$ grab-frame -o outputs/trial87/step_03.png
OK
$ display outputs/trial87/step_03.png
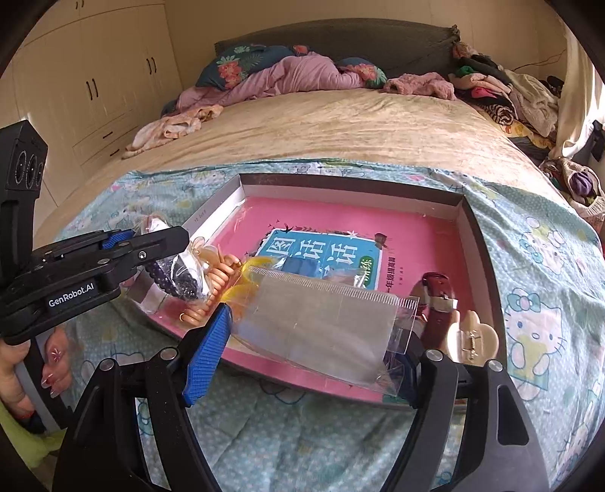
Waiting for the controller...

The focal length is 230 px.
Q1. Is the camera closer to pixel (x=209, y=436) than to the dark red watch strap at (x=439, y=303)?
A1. No.

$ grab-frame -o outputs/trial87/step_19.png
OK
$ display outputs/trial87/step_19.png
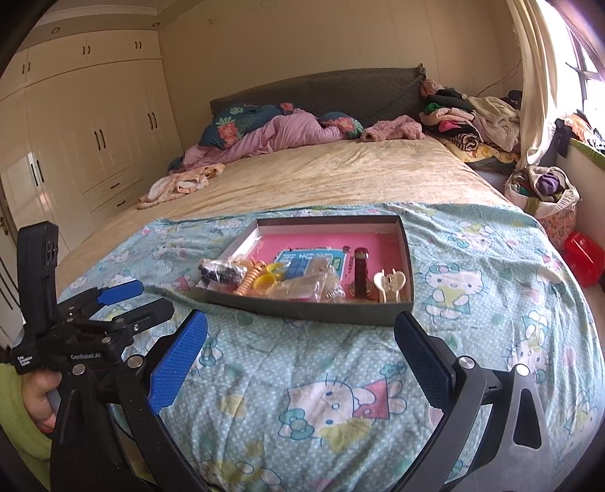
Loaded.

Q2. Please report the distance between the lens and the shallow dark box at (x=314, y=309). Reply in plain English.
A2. About 26.9 cm from the camera.

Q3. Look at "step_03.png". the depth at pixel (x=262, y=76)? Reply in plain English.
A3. Around 110.1 cm.

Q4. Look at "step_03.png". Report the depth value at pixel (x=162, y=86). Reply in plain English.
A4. It's roughly 179.8 cm from the lens.

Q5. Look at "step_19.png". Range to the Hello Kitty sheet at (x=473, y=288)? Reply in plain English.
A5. Roughly 26.0 cm.

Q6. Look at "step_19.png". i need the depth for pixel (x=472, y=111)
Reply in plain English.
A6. Maybe 113.3 cm.

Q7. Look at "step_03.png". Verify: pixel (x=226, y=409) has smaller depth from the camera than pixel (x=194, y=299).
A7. Yes.

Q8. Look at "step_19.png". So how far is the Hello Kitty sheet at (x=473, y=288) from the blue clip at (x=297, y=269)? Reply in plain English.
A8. Estimated: 26.4 cm.

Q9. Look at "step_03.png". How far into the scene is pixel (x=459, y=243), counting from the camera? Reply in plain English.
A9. Depth: 21.1 cm.

